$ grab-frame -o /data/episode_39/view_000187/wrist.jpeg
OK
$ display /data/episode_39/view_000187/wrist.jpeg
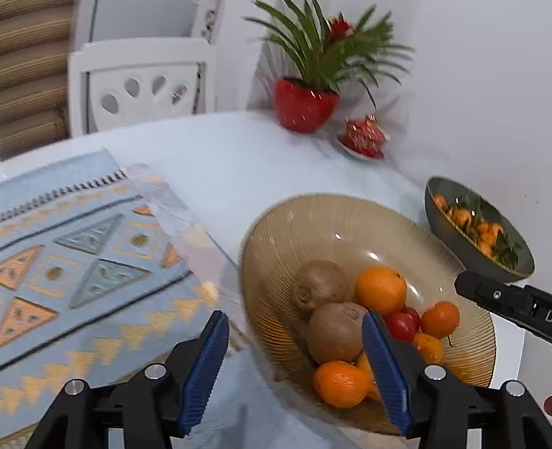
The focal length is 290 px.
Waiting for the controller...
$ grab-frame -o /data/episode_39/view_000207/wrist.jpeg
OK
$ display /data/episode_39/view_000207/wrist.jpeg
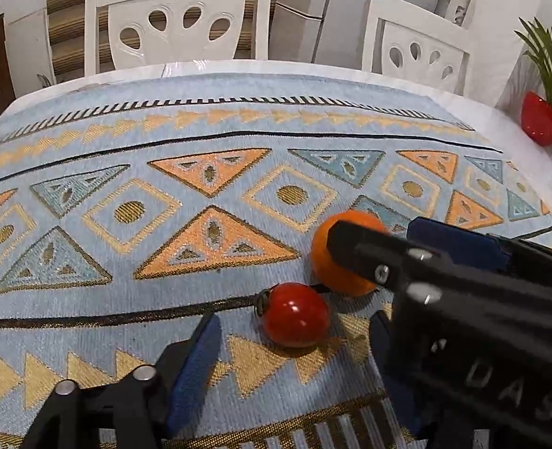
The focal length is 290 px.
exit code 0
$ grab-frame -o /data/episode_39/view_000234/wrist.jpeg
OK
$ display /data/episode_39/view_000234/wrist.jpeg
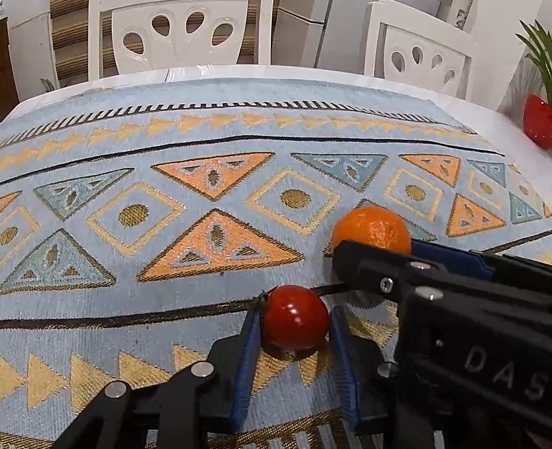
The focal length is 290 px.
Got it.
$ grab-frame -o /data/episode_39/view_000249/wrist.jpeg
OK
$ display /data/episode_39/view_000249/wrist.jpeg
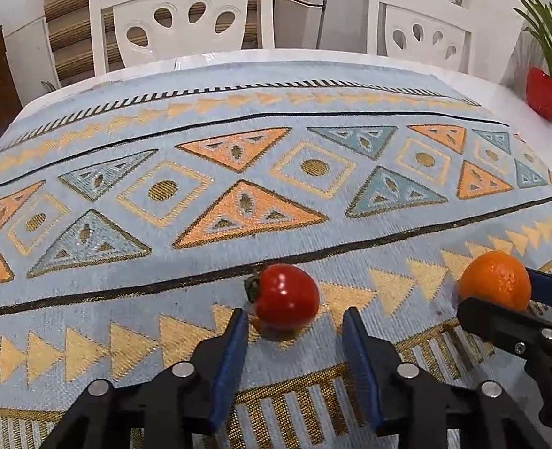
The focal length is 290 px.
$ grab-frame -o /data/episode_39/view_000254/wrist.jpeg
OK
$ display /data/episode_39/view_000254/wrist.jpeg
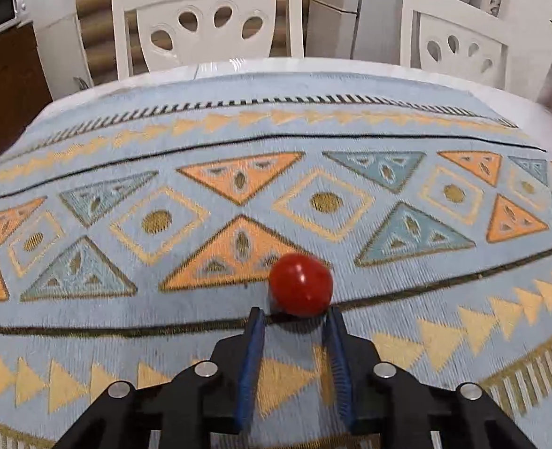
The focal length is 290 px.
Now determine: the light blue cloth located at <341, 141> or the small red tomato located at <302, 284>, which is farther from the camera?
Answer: the light blue cloth
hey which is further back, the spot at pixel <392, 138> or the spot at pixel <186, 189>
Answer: the spot at pixel <392, 138>
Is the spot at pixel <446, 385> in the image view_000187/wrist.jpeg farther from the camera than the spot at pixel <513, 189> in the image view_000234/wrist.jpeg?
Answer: no
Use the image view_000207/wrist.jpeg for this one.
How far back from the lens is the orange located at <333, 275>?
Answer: about 129 mm
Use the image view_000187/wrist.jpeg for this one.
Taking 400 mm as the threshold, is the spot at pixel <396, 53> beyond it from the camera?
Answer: yes
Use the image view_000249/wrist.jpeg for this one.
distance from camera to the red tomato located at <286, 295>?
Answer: about 111 mm
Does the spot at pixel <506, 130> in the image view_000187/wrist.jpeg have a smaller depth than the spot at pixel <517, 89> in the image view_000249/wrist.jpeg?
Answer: yes
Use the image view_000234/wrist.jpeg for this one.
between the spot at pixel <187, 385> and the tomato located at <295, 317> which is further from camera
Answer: the tomato located at <295, 317>
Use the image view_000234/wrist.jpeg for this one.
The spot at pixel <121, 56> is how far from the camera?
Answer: about 431 mm
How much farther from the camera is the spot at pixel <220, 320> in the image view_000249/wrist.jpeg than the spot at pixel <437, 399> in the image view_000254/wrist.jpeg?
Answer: 65 mm
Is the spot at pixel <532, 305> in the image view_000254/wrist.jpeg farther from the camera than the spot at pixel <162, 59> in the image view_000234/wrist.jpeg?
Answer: no
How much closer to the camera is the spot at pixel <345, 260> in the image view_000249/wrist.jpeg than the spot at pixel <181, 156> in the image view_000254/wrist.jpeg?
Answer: 45 mm
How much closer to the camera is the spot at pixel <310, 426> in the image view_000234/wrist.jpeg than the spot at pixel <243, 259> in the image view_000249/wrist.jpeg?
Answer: 49 mm
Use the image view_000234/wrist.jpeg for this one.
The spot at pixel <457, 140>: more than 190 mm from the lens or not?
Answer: yes
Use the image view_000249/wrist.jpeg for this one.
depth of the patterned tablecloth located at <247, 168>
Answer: about 187 mm
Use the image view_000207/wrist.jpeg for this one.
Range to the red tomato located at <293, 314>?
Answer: about 110 mm
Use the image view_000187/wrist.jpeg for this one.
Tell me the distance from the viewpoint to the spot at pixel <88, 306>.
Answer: about 208 mm
